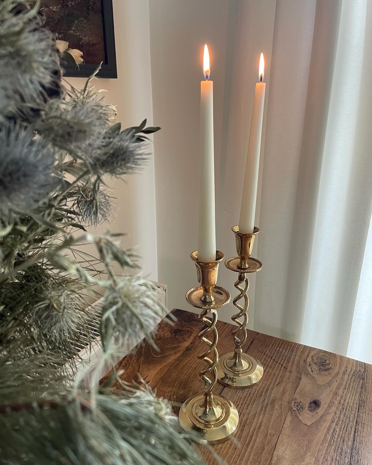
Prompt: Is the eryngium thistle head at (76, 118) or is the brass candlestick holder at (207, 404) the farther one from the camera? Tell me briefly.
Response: the brass candlestick holder

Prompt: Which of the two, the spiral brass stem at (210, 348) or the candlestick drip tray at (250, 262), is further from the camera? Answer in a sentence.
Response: The candlestick drip tray sits farther back.

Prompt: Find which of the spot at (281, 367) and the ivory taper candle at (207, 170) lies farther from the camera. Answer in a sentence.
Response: The spot at (281, 367) is farther.

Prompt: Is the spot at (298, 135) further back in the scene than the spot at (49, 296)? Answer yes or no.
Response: yes

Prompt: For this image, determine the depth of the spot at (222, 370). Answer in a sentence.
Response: I'd say 79.7 centimetres.

